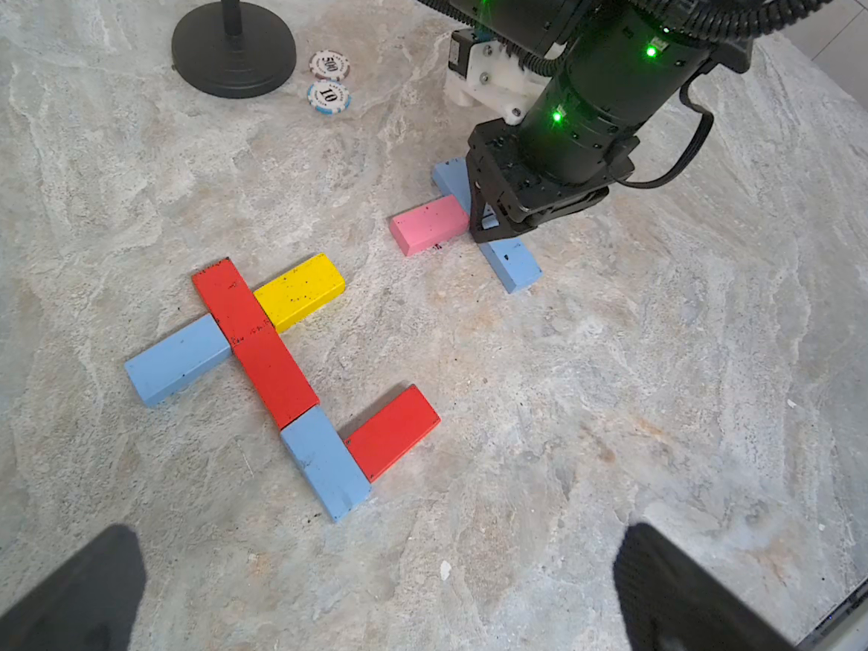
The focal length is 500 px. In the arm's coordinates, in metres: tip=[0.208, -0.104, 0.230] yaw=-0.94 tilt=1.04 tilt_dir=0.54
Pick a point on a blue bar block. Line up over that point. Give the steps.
Blue bar block: at (195, 349)
Where the gripper would land: (321, 575)
Gap right in the image ≈ -0.089 m
Gap up in the image ≈ 0.117 m
Image right, in the arm's axes = (cos(yaw), sin(yaw)) = (cos(-0.94), sin(-0.94)) = (0.590, -0.808)
Image up, in the arm's axes = (-sin(yaw), cos(yaw)) = (0.808, 0.590)
Move = gap right × image right + gap up × image up = -0.089 × (0.590, -0.808) + 0.117 × (0.808, 0.590) = (0.042, 0.141) m
Goal = tip + move = (0.208, -0.104) + (0.042, 0.141) = (0.250, 0.037) m
Length of the move = √(0.042² + 0.141²) = 0.147 m
Lined up to begin with (within 0.02 m)? 0.147 ≥ 0.02, so no
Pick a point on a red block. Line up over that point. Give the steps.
Red block: at (404, 419)
Where the gripper would land: (321, 575)
Gap right in the image ≈ 0.048 m
Gap up in the image ≈ 0.080 m
Image right, in the arm's axes = (cos(yaw), sin(yaw)) = (cos(-0.94), sin(-0.94)) = (0.590, -0.808)
Image up, in the arm's axes = (-sin(yaw), cos(yaw)) = (0.808, 0.590)
Move = gap right × image right + gap up × image up = 0.048 × (0.590, -0.808) + 0.080 × (0.808, 0.590) = (0.093, 0.008) m
Goal = tip + move = (0.208, -0.104) + (0.093, 0.008) = (0.301, -0.096) m
Length of the move = √(0.093² + 0.008²) = 0.093 m
Lined up to begin with (within 0.02 m)? 0.093 ≥ 0.02, so no
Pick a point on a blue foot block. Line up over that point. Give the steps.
Blue foot block: at (314, 445)
Where the gripper would land: (321, 575)
Gap right in the image ≈ -0.009 m
Gap up in the image ≈ 0.064 m
Image right, in the arm's axes = (cos(yaw), sin(yaw)) = (cos(-0.94), sin(-0.94)) = (0.590, -0.808)
Image up, in the arm's axes = (-sin(yaw), cos(yaw)) = (0.808, 0.590)
Move = gap right × image right + gap up × image up = -0.009 × (0.590, -0.808) + 0.064 × (0.808, 0.590) = (0.046, 0.045) m
Goal = tip + move = (0.208, -0.104) + (0.046, 0.045) = (0.254, -0.059) m
Length of the move = √(0.046² + 0.045²) = 0.064 m
Lined up to begin with (within 0.02 m)? 0.064 ≥ 0.02, so no
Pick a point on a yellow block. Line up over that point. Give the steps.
Yellow block: at (309, 283)
Where the gripper would land: (321, 575)
Gap right in the image ≈ -0.020 m
Gap up in the image ≈ 0.169 m
Image right, in the arm's axes = (cos(yaw), sin(yaw)) = (cos(-0.94), sin(-0.94)) = (0.590, -0.808)
Image up, in the arm's axes = (-sin(yaw), cos(yaw)) = (0.808, 0.590)
Move = gap right × image right + gap up × image up = -0.020 × (0.590, -0.808) + 0.169 × (0.808, 0.590) = (0.125, 0.116) m
Goal = tip + move = (0.208, -0.104) + (0.125, 0.116) = (0.333, 0.012) m
Length of the move = √(0.125² + 0.116²) = 0.171 m
Lined up to begin with (within 0.02 m)? 0.171 ≥ 0.02, so no
